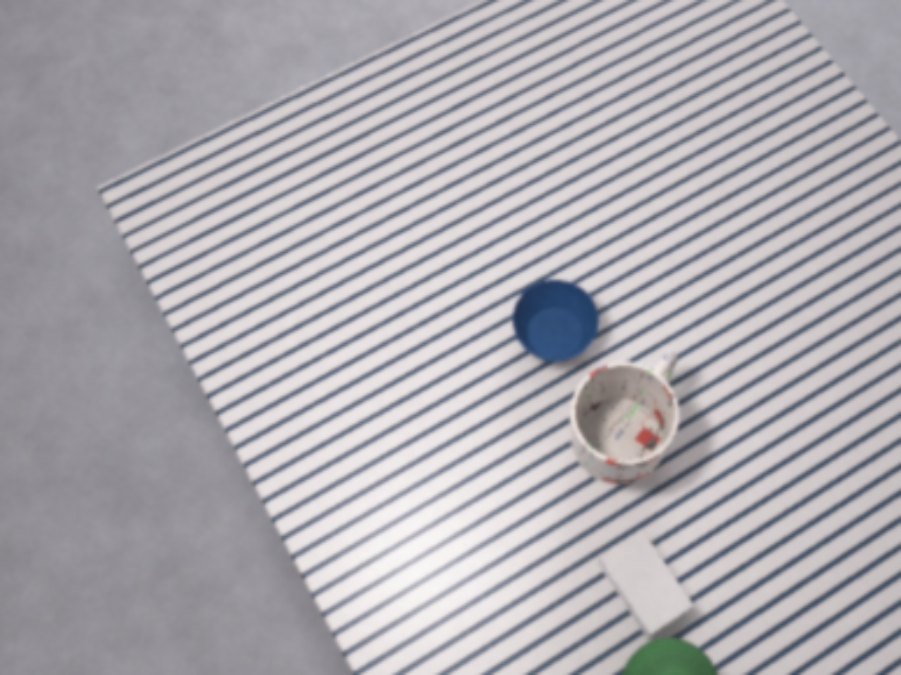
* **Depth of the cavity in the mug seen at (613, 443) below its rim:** 0.072 metres
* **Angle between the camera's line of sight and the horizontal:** 67°
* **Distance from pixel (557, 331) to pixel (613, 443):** 0.111 metres
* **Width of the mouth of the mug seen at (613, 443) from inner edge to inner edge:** 0.078 metres
